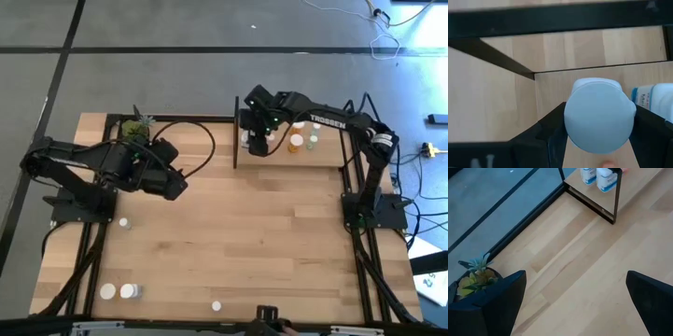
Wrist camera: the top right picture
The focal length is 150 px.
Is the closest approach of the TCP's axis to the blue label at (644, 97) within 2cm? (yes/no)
No
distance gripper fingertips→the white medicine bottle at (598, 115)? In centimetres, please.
~2.7cm
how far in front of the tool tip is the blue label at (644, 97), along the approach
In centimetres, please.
~3.8cm
